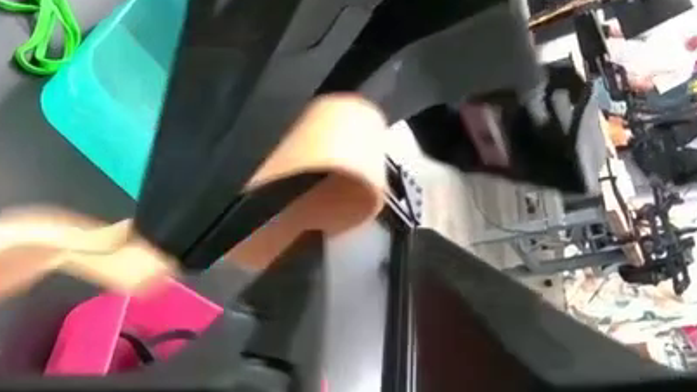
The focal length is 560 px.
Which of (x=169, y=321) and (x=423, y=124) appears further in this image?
(x=169, y=321)

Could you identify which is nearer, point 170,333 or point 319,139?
point 319,139

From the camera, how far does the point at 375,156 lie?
108mm

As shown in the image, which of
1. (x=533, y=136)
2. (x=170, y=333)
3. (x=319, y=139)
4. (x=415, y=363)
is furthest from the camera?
(x=415, y=363)

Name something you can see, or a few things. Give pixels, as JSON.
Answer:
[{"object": "band", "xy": [325, 165]}]

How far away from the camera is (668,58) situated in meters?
3.83

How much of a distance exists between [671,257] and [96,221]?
3850 mm

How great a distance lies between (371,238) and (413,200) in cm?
10.5

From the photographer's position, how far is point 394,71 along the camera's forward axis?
0.11m

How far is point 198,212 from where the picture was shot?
0.09m

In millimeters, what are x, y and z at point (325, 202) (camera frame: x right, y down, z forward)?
(-5, 1, 114)

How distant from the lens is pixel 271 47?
0.291ft

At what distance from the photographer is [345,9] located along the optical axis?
94 millimetres

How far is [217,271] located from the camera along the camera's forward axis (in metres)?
0.45

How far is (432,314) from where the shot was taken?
92 mm

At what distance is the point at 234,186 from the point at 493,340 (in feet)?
0.15

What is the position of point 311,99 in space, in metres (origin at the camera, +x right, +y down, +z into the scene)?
(-0.007, -0.018, 0.103)

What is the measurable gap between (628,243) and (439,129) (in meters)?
3.70
